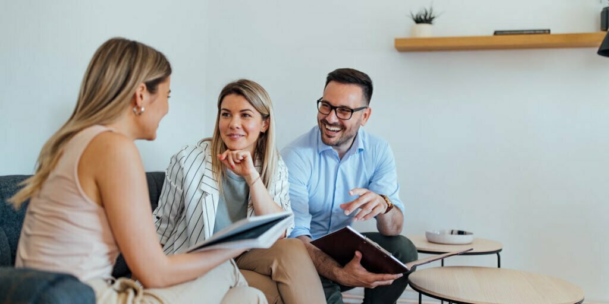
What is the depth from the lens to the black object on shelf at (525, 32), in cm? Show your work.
Edges: (493, 32), (551, 31)
Physical size parallel to the image plane ≈ 30.0 cm
Apparent size = sqrt((551 - 493)^2 + (32 - 31)^2) = 58 px
Focal length ≈ 580 px
Depth = focal length * physical size / apparent size = 580 * 30.0 / 58 = 300.0 cm
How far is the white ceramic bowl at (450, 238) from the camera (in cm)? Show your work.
Edges: (425, 237), (474, 237)
Physical size parallel to the image plane ≈ 23.2 cm
Apparent size = 474 - 425 = 49 px
Depth = focal length * physical size / apparent size = 580 * 23.2 / 49 = 274.6 cm
